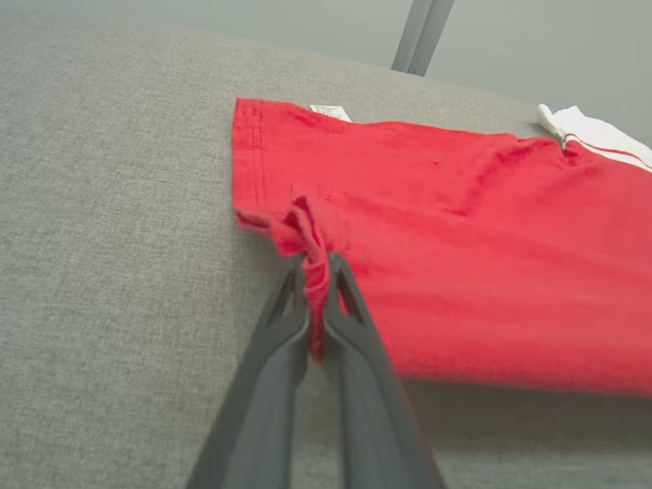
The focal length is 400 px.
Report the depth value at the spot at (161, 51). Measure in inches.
11.9 in
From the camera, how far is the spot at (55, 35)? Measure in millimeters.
286 mm
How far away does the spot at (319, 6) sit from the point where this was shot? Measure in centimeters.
64.9 cm
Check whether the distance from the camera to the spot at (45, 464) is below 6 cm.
nope
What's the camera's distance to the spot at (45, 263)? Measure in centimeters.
15.0 cm
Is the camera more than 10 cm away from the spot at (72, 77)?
yep
